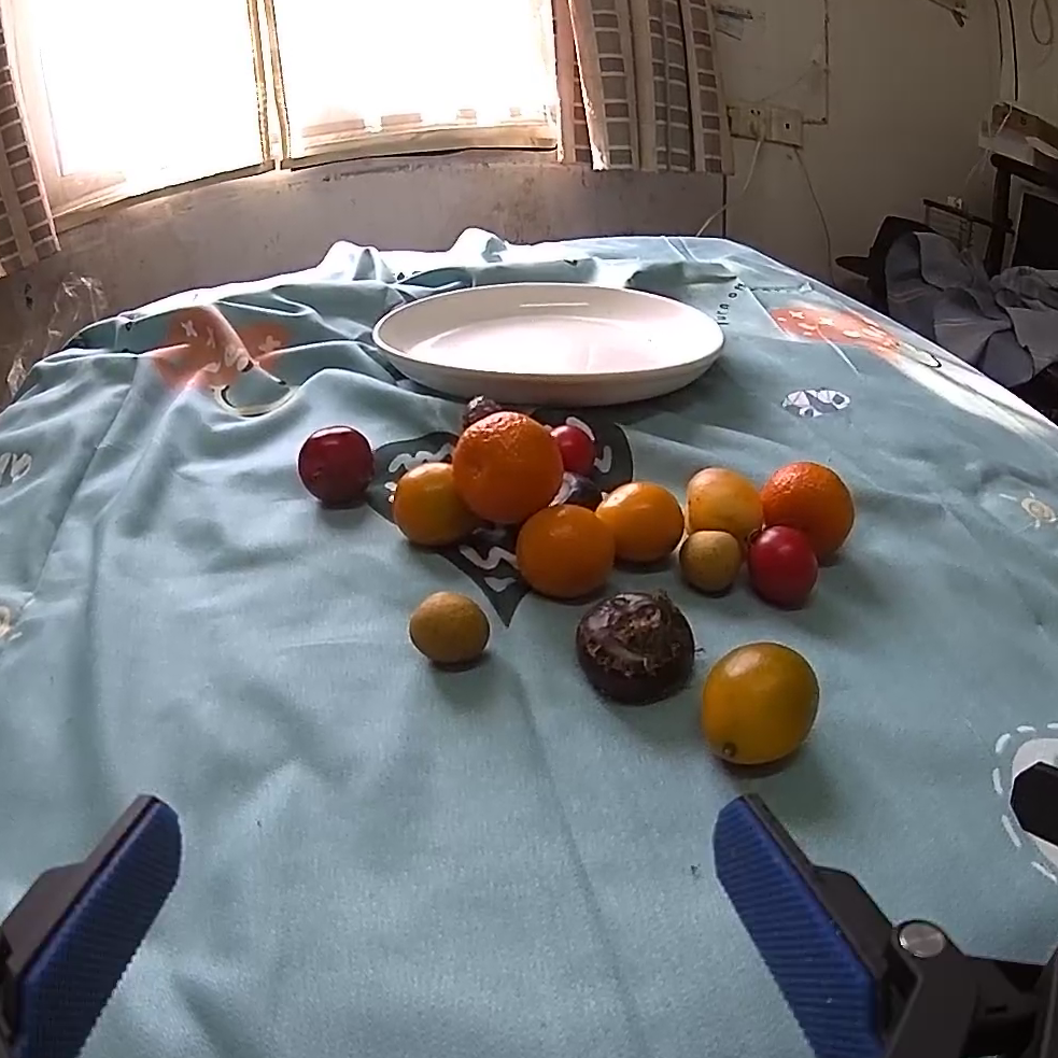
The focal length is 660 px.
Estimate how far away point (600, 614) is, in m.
0.230
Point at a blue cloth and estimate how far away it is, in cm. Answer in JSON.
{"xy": [447, 1038], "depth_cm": 13.3}
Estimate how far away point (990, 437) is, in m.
0.339
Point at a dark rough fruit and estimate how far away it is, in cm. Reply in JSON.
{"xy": [633, 639], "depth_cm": 21.8}
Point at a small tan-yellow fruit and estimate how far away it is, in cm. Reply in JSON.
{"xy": [447, 630], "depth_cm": 23.5}
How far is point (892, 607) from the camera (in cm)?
23.9
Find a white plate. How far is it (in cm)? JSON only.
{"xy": [525, 342], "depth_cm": 49.0}
